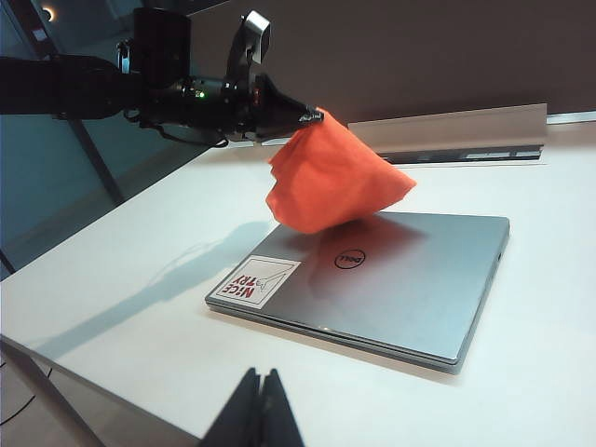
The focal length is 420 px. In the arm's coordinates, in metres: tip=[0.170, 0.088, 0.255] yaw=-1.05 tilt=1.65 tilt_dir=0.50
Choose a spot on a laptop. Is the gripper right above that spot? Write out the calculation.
Laptop: at (409, 279)
Going straight down, the gripper lands: below the image
Offset right in the image ~ 0.064 m
Offset up in the image ~ 0.321 m
Image right, in the arm's axes = (cos(yaw), sin(yaw)) = (cos(-1.05), sin(-1.05)) = (0.498, -0.867)
Image up, in the arm's axes = (-sin(yaw), cos(yaw)) = (0.867, 0.498)
Move = offset right * image right + offset up * image up = 0.064 * (0.498, -0.867) + 0.321 * (0.867, 0.498) = (0.310, 0.104) m
New position = tip + move = (0.170, 0.088) + (0.310, 0.104) = (0.480, 0.192) m
Distance to move = sqrt(0.310**2 + 0.104**2) = 0.327 m
Lined up (within 0.02 m)? 0.327 >= 0.02, so no
